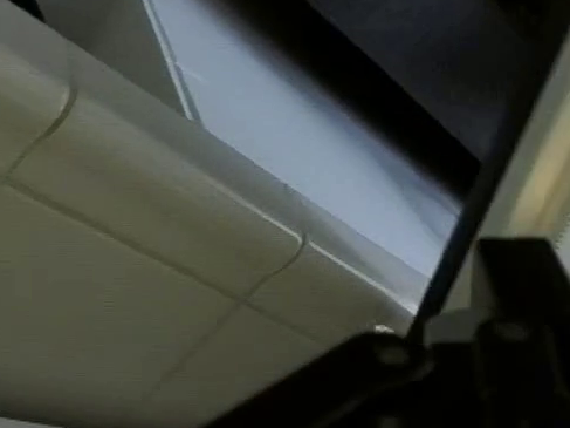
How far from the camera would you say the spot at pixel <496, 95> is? ~32.6 inches
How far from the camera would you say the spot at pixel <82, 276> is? ~17.8 inches
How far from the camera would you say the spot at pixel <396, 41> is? ~30.1 inches
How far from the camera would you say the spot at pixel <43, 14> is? ~26.7 inches
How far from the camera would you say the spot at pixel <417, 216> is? ~31.2 inches
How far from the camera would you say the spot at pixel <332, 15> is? ~29.2 inches
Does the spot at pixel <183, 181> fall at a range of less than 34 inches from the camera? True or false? True
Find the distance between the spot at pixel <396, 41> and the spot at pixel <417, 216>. ~6.3 inches
